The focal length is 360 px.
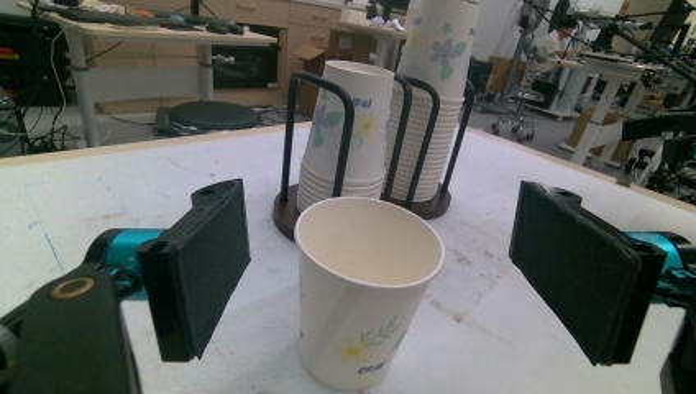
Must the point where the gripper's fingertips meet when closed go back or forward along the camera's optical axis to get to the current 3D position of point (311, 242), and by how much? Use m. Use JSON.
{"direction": "forward", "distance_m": 0.066}

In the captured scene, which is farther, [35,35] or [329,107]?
[35,35]

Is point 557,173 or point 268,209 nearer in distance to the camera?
point 268,209

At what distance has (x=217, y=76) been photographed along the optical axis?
2.498 m

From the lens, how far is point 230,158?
41.4cm

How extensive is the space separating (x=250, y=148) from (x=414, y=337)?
317mm

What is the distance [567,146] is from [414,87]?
10.995 ft

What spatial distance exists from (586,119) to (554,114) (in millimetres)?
1388

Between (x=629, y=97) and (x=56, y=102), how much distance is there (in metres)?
4.294

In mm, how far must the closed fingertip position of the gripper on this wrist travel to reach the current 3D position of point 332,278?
40

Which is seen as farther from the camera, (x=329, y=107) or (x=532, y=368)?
(x=329, y=107)

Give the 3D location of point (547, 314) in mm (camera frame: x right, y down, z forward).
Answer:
(147, 87, 261)

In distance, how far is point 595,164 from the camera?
9.174ft

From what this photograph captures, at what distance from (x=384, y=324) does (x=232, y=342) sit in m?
0.095

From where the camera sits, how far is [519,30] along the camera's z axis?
377.7cm

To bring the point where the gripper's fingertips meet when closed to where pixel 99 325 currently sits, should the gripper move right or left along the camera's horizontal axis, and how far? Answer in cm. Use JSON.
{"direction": "left", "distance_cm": 4.5}

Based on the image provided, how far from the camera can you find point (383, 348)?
168 mm

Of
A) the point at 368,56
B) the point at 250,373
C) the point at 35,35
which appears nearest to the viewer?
the point at 250,373

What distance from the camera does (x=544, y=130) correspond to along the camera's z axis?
3.608 metres

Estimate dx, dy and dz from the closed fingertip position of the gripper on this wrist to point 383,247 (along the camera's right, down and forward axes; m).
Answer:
(0.010, 0.020, 0.083)

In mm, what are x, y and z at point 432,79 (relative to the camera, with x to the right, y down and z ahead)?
(73, -102, 310)

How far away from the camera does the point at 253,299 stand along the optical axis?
22.8cm

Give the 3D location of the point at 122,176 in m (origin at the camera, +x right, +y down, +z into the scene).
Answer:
(-0.216, -0.020, 0.339)

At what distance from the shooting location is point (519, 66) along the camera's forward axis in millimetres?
3985

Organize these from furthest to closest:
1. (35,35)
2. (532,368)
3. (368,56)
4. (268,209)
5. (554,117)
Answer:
(554,117) > (368,56) > (35,35) > (268,209) > (532,368)

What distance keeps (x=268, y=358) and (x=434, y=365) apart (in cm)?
9.5

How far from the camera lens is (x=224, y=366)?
184 millimetres
